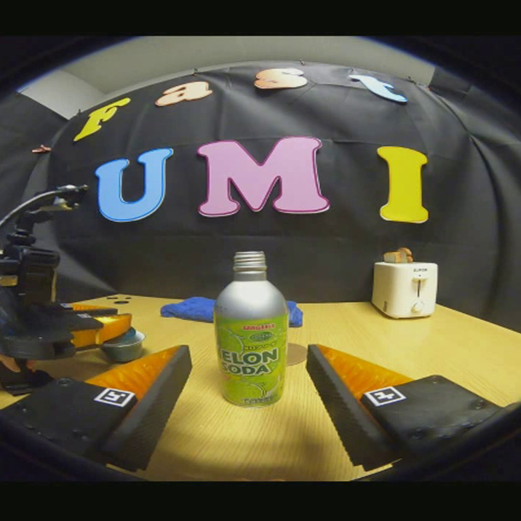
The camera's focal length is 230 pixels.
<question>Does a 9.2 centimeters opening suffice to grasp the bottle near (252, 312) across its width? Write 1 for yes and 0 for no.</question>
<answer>1</answer>
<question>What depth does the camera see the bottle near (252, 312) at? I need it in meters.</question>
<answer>0.189</answer>
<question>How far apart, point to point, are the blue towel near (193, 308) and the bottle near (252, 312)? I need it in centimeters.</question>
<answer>42.7</answer>
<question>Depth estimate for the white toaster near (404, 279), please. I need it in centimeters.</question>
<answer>48.0</answer>
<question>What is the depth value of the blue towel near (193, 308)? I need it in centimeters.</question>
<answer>58.1</answer>
